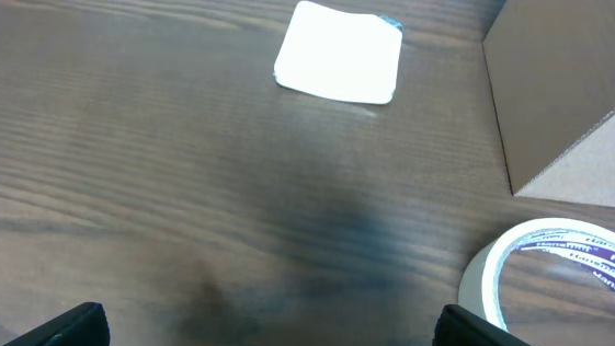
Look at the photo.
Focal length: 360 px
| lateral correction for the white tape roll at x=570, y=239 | Right |
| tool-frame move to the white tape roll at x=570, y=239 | Right: 15 cm, down: 2 cm, forward: 7 cm |
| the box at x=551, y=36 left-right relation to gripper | Right |
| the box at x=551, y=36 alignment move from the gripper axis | Right: 14 cm, up: 7 cm |
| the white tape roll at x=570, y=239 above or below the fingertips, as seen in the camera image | Above |
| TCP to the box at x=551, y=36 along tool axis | 13 cm |
